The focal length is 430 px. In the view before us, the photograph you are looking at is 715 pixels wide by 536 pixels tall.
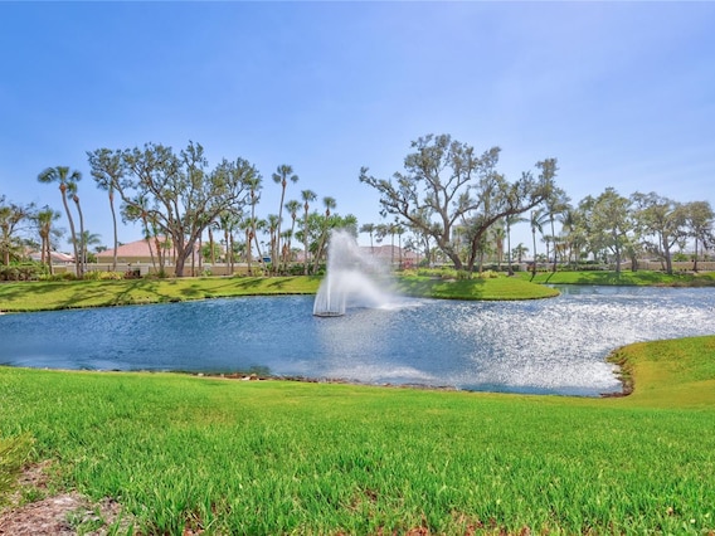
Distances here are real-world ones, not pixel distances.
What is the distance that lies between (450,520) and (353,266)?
35764 millimetres

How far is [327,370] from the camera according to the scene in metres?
15.0

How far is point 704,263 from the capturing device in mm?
76398

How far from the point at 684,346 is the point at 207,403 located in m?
17.1

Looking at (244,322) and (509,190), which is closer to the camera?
(244,322)

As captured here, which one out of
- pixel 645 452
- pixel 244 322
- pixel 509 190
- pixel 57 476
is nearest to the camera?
pixel 57 476

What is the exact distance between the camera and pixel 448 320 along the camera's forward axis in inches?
1029

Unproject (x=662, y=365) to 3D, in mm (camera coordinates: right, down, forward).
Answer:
(10233, 3281, 14826)

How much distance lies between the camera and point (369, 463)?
4191 mm

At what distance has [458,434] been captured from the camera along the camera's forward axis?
565 cm

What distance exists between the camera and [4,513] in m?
3.16

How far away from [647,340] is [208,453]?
2117 cm

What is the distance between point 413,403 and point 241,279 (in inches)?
1676

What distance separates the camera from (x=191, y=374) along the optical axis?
14406 mm

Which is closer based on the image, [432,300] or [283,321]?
[283,321]

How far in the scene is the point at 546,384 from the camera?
531 inches

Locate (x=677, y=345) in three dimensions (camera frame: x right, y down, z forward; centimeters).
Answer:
(1197, 290, 1654)

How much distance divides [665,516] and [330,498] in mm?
2437

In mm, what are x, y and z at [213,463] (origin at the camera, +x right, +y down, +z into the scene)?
(-1387, 1880, 4066)

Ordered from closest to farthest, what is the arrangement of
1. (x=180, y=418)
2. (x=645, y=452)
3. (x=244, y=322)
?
(x=645, y=452), (x=180, y=418), (x=244, y=322)

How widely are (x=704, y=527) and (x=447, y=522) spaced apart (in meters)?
1.75

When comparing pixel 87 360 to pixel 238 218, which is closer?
pixel 87 360

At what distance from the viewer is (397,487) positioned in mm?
3585
